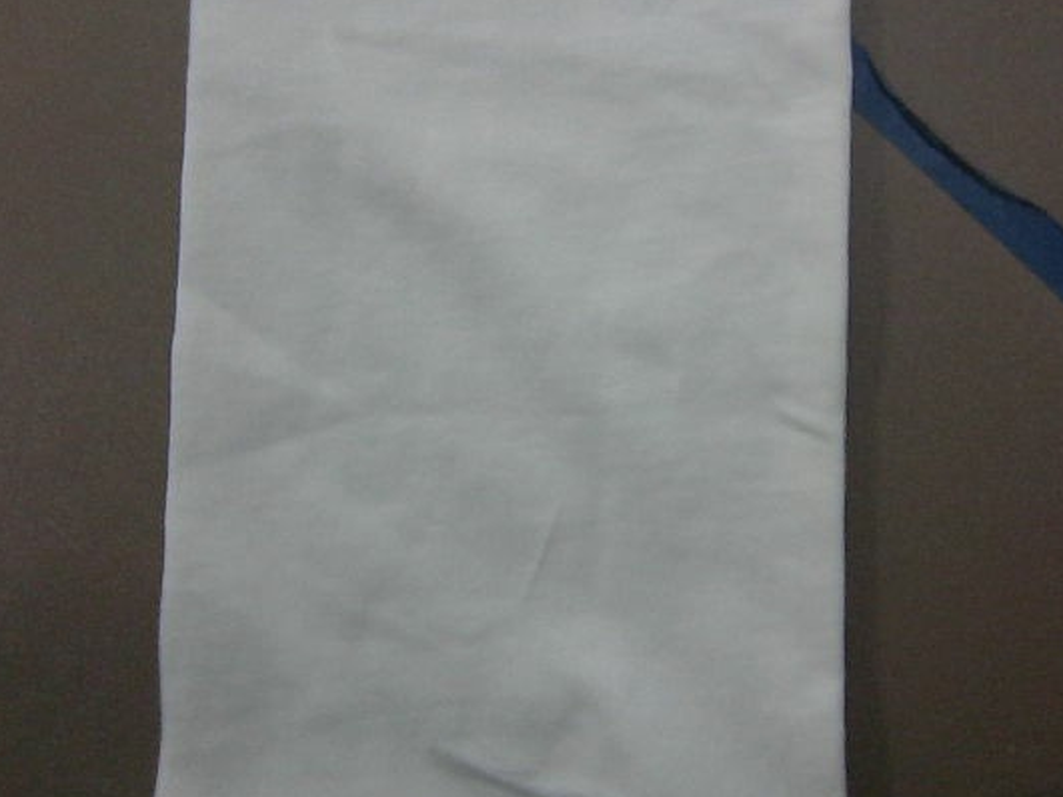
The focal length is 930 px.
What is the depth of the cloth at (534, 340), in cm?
17.0
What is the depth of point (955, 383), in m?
0.167
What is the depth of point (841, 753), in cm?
15.3
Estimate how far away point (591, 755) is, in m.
0.157
